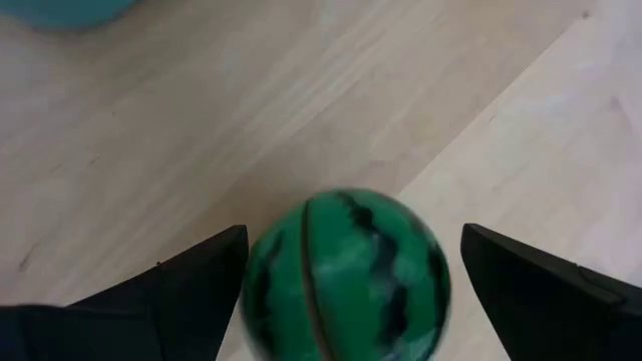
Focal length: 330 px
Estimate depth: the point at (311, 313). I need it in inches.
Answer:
The depth is 3.1 in.
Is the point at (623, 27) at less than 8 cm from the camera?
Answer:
No.
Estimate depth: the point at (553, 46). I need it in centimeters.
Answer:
16.4 cm from the camera.
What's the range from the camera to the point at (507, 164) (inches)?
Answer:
Approximately 6.2 in.
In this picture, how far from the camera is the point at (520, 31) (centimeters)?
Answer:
Estimated at 15.7 cm.
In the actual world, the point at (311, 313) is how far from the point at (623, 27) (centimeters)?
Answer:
approx 22.9 cm
